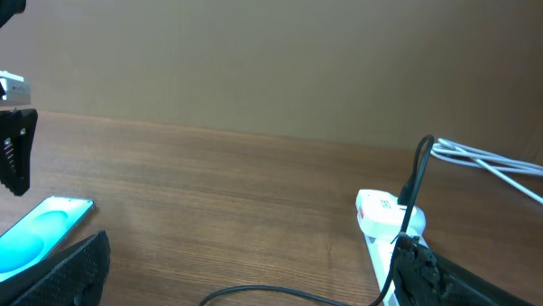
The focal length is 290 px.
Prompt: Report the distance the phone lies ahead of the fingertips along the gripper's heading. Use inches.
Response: 6.8

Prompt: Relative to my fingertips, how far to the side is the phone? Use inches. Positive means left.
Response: 9.6

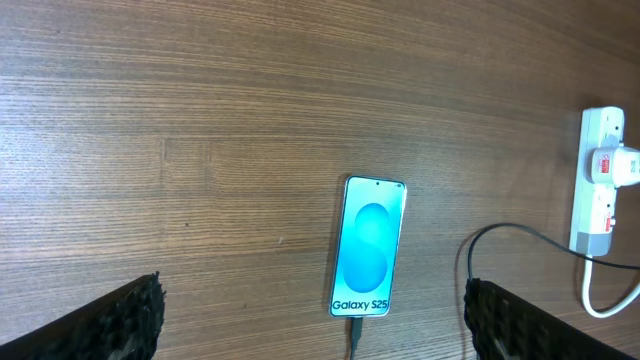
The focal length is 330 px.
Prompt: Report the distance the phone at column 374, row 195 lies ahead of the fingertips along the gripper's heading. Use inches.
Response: 8.8

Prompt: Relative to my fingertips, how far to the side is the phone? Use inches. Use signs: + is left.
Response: -2.2

